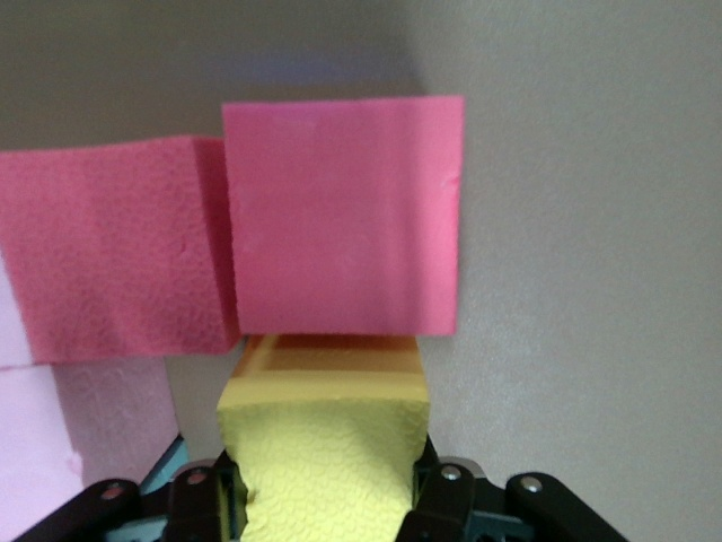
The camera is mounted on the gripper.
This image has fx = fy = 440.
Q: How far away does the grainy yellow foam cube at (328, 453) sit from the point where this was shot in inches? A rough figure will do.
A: 5 inches.
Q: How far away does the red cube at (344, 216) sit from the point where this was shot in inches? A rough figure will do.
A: 4 inches.
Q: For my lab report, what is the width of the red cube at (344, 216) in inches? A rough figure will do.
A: 2 inches.
